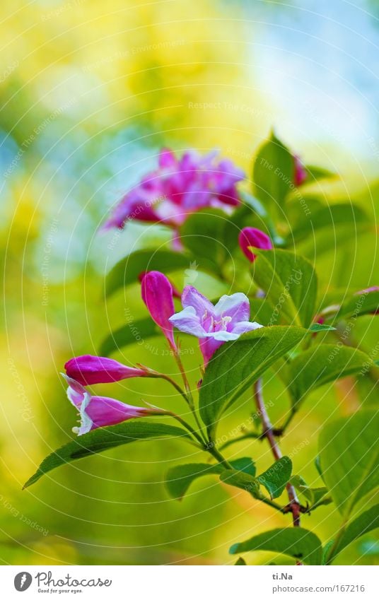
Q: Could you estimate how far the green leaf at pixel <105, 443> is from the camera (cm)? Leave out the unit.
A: 33.5
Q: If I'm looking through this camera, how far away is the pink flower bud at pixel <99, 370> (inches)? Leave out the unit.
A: 13.5
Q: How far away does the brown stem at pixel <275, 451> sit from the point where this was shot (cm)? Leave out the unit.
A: 37.1
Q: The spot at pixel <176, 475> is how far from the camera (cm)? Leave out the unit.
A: 37.7
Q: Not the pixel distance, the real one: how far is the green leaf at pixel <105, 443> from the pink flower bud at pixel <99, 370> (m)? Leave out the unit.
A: 0.028
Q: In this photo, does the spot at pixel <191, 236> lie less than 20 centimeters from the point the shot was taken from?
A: No.
